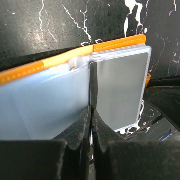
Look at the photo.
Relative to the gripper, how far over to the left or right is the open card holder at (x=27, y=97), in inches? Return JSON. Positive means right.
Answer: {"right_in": -1.6}
